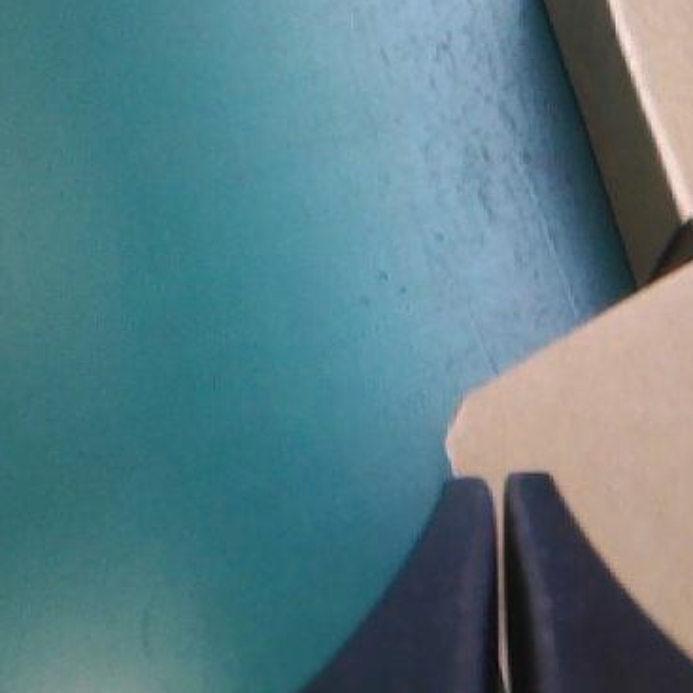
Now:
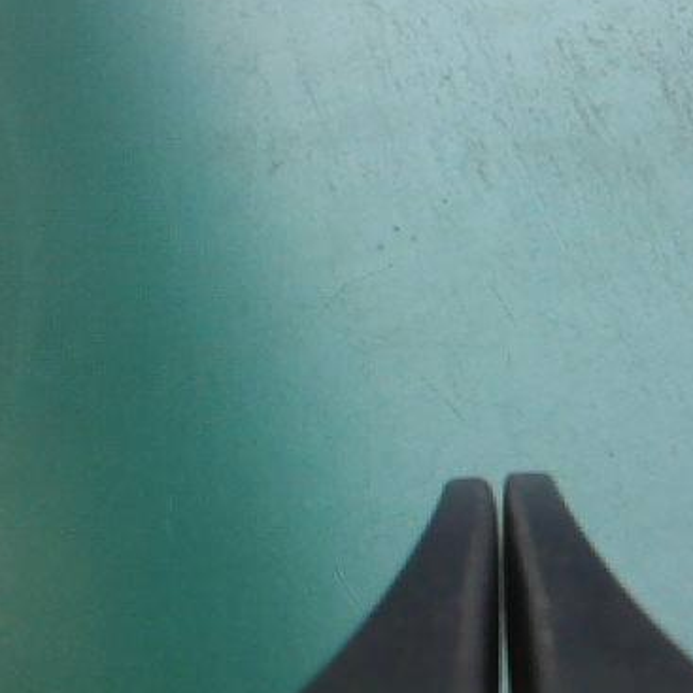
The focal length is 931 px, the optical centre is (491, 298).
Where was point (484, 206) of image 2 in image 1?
[482, 244]
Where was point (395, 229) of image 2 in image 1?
[379, 273]
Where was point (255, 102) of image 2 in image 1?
[206, 67]
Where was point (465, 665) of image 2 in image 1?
on the gripper
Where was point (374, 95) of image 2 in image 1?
[352, 61]
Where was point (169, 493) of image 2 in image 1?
[142, 617]
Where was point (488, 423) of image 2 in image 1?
hidden
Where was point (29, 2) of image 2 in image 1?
out of view
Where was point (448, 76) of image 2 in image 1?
[443, 33]
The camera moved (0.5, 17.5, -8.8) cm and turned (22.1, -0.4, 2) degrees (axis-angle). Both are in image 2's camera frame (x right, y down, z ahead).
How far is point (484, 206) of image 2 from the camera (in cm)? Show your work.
Same point in image 1: (482, 244)
Lens distortion: small
With the camera's turn undone = (482, 244) rotated by (-22.1, 0.4, -2) degrees = (493, 615)
Parallax in y = 615 - 206 = 409 px
Pixels from centre = 615 - 298 = 317 px
Depth = (focal length * move down - pixels from centre * move ahead) / parallax = (931 * 17.5 - 317 * (-8.8)) / 409 = (16292.5 - (-2789.6)) / 409 = 19082.1 / 409 = 46.7 cm
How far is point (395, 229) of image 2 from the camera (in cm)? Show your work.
Same point in image 1: (379, 273)
Lens distortion: small
With the camera's turn undone = (379, 273) rotated by (-22.1, 0.4, -2) degrees = (384, 651)
Parallax in y = 651 - 229 = 422 px
Pixels from centre = 651 - 298 = 353 px
Depth = (focal length * move down - pixels from centre * move ahead) / parallax = (931 * 17.5 - 353 * (-8.8)) / 422 = (16292.5 - (-3106.4)) / 422 = 19398.9 / 422 = 46.0 cm
